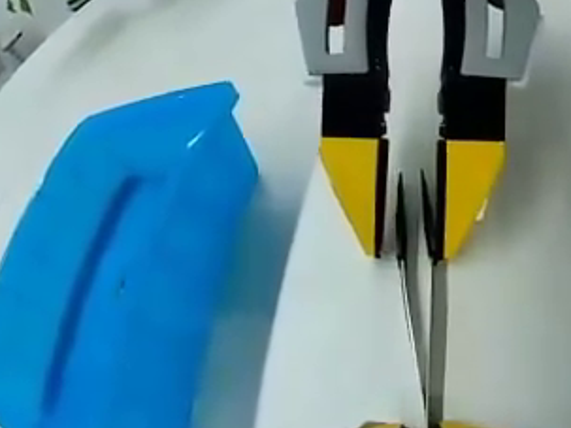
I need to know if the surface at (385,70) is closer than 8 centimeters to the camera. no
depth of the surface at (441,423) about 10.0 centimeters
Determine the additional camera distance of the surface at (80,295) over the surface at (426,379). about 8.5 centimeters
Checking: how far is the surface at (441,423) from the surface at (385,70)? about 11.6 centimeters
